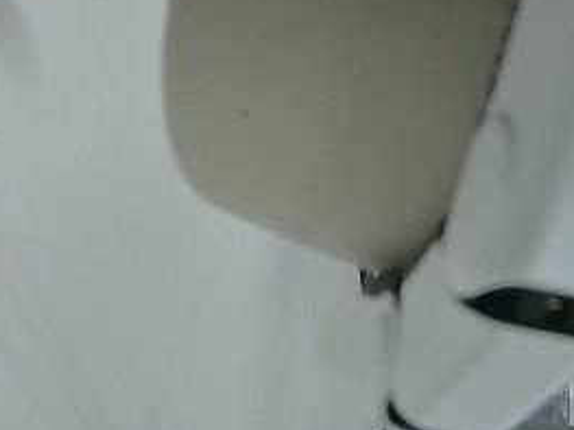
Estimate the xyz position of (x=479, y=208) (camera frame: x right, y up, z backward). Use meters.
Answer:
(0.017, 0.001, -0.090)

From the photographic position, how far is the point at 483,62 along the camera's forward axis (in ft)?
0.327

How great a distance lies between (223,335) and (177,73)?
461 mm

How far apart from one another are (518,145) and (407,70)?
21 millimetres

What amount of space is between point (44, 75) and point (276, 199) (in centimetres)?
24.9

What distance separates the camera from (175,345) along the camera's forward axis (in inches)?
19.75

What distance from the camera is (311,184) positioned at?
113mm

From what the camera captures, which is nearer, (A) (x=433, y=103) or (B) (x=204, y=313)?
(A) (x=433, y=103)

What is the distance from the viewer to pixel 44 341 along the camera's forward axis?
37.3cm

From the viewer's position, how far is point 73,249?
383 mm

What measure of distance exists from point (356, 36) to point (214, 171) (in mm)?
25

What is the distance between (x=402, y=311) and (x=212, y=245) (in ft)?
1.416

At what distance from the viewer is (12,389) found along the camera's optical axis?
1.174 ft

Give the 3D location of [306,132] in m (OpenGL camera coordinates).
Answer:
(0.002, 0.009, -0.110)

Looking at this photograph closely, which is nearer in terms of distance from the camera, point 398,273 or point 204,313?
point 398,273

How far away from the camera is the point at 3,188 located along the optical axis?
330mm

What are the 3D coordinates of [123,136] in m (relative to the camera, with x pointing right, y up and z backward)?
(-0.067, 0.032, -0.414)

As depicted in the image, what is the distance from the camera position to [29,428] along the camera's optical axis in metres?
0.376

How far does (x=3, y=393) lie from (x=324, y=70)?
0.275 metres

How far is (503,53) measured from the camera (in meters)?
0.098
